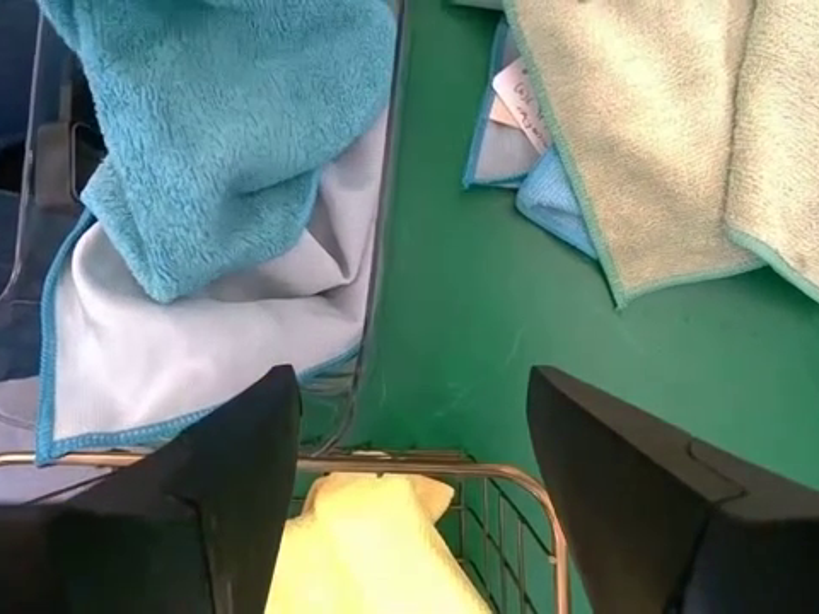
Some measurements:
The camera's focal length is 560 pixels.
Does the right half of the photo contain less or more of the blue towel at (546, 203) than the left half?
more
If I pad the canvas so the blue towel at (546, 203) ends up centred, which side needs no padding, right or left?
left
